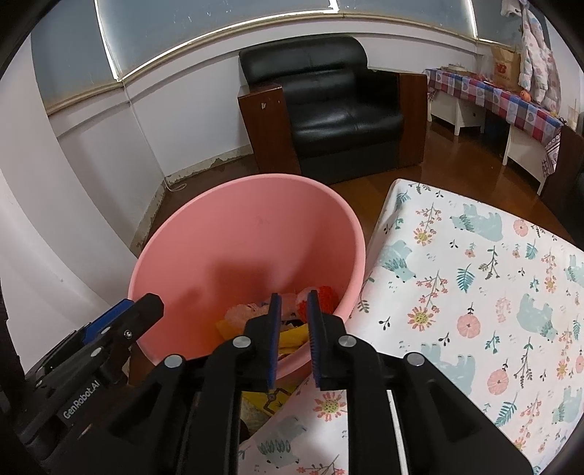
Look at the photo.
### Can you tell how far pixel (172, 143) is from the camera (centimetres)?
Roughly 140.4 cm.

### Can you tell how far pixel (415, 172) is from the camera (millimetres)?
The camera is 1063 mm from pixel (415, 172).

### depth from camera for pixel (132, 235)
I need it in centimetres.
Estimated at 106.0 cm.

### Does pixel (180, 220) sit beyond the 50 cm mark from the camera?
no

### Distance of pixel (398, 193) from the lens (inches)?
About 9.0 in.

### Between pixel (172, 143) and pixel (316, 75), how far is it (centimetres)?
Approximately 112.8 cm.

